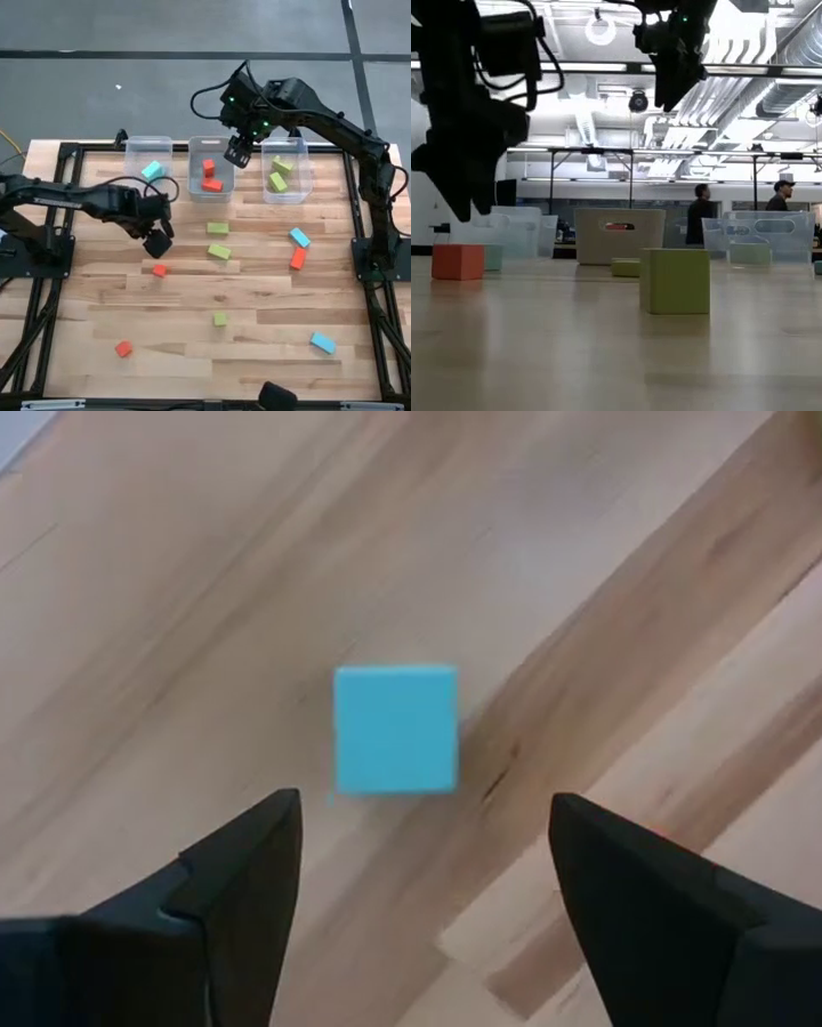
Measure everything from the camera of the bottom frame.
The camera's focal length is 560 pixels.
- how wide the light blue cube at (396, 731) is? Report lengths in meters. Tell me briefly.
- Side to side, the width of the light blue cube at (396, 731) is about 0.030 m.
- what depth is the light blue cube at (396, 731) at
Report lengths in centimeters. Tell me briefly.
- The light blue cube at (396, 731) sits 13.3 cm from the camera.
